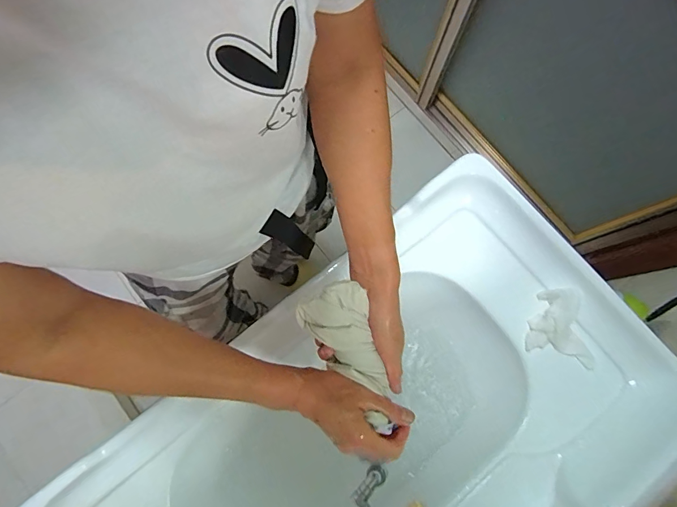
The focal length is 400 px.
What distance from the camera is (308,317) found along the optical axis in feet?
1.399

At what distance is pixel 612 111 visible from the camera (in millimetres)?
977

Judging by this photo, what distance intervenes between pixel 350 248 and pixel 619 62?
88.1 centimetres

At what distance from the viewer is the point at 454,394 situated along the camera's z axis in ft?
2.148

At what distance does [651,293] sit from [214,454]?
1128 mm

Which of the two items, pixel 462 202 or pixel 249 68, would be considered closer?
pixel 249 68

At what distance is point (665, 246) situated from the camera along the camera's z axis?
103.8 centimetres

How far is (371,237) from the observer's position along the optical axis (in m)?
0.420

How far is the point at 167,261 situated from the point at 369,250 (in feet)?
0.652

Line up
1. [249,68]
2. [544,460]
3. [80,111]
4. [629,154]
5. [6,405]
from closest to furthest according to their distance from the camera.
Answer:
[80,111] → [249,68] → [544,460] → [629,154] → [6,405]

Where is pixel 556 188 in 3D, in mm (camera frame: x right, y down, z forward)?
(682, -205, 1240)

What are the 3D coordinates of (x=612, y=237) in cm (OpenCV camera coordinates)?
(80.0, -4.7, 115.6)

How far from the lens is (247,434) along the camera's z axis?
662 mm

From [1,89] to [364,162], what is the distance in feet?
0.939

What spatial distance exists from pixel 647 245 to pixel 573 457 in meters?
0.791

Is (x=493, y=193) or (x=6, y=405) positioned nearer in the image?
(x=493, y=193)

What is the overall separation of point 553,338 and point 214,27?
585 mm

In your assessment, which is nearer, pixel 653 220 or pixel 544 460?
pixel 544 460

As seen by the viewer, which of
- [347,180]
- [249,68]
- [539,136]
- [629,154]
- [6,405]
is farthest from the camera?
[6,405]

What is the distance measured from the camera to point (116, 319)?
0.350 m

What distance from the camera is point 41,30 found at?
15.0 cm

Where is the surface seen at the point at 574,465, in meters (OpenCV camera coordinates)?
(0.325, 0.293, 0.546)

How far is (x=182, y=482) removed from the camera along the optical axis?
56.9 cm
